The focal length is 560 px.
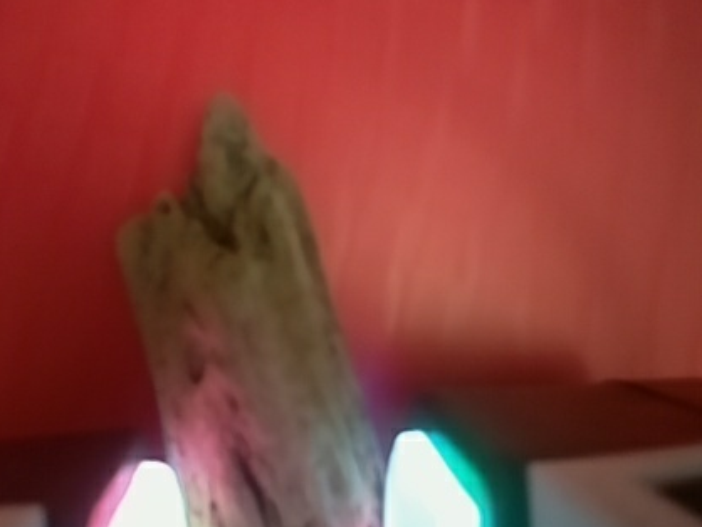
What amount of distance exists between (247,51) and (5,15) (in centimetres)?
3.5

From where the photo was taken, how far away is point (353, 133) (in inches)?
3.08

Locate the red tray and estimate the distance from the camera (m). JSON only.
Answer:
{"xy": [578, 114], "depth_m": 0.084}

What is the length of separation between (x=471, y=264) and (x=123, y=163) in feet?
0.165

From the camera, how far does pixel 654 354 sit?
0.083 meters

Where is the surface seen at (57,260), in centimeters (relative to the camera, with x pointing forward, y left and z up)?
(7.1, 4.0, 0.0)

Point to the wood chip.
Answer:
(254, 400)

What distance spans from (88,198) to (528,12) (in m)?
0.069

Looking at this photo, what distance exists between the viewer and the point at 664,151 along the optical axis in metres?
0.086

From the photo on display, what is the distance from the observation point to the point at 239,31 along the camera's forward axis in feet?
0.252

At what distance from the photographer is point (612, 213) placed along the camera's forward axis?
84mm

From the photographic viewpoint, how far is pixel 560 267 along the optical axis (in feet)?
0.269

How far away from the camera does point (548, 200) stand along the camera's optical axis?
82 mm

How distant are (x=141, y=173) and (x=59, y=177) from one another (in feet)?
0.038

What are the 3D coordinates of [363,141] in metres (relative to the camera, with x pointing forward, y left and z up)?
(0.078, -0.002, 0.017)

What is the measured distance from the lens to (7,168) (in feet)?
0.233
